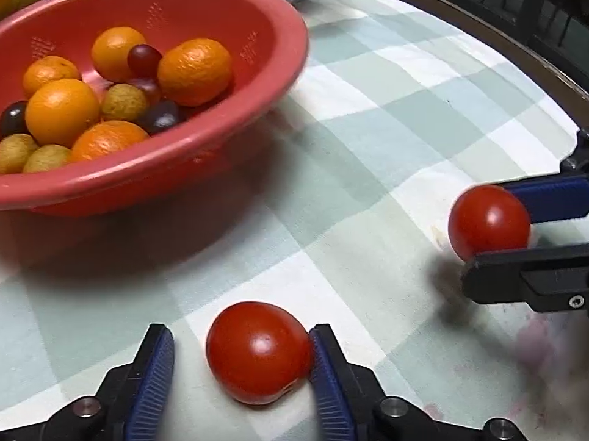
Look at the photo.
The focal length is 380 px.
Turn the photo upside down with a half-turn. Is the speckled yellow-brown fruit @ (x=14, y=150) then to the right or left of the red tomato @ (x=258, y=351)?
Options: right | left
=> right
In a mirror-image copy of this picture, where would the red tomato @ (x=258, y=351) be relative to the speckled yellow-brown fruit @ (x=14, y=150): left or right?
Options: right | left
=> left
